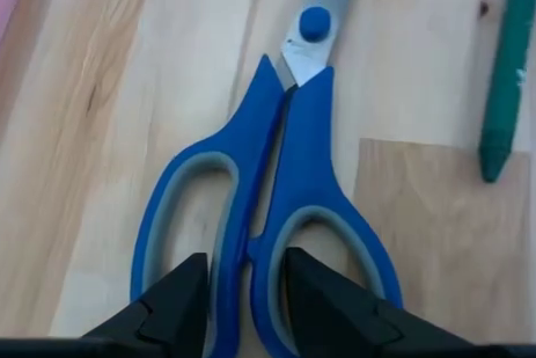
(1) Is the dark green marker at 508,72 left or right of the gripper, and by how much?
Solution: 0.060 metres right
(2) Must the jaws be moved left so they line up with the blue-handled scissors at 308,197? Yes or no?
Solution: no
